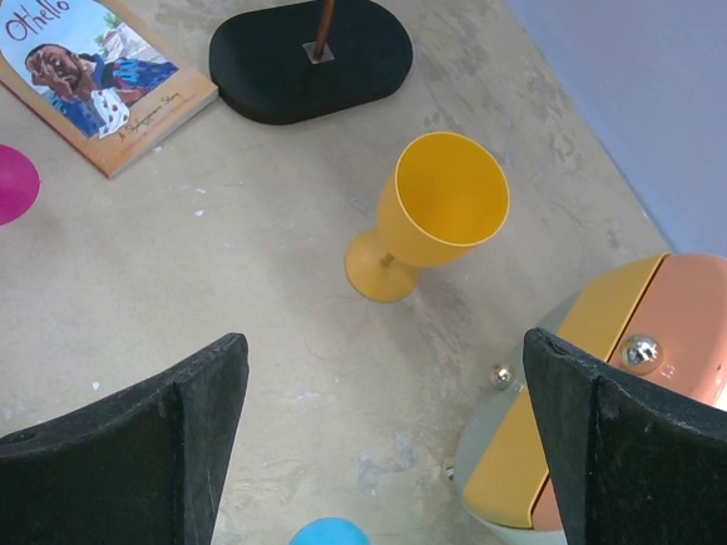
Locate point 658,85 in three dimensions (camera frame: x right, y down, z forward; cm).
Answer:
(33.5, -21.2, 54.4)

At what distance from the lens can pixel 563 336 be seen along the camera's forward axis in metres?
0.378

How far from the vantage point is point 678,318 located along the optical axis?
0.281 meters

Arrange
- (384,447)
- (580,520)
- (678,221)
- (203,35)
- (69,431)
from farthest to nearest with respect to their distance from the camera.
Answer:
1. (678,221)
2. (203,35)
3. (384,447)
4. (580,520)
5. (69,431)

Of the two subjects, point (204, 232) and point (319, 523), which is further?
point (204, 232)

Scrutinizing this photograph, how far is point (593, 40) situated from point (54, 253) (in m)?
0.617

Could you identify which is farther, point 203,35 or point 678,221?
point 678,221

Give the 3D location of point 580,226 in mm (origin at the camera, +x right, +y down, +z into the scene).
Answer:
(252, -54, 560)

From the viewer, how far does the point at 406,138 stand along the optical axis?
1.742 ft

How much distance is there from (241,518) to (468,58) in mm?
542

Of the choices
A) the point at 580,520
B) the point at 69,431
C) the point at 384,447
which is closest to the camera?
the point at 69,431

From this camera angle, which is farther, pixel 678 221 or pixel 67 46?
pixel 678 221

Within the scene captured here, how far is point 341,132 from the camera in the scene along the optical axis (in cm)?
51.2

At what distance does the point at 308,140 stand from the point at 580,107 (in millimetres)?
361

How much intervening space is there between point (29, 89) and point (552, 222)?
52.5 centimetres

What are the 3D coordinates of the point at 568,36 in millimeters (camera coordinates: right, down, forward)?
(257, -295, 607)

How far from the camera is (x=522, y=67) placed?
61.1cm

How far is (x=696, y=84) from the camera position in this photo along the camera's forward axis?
51.2 centimetres

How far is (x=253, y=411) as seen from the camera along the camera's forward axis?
16.13 inches

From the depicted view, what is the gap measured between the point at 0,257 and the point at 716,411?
470 millimetres

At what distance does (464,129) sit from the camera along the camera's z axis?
556 mm

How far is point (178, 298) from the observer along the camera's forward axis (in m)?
0.421
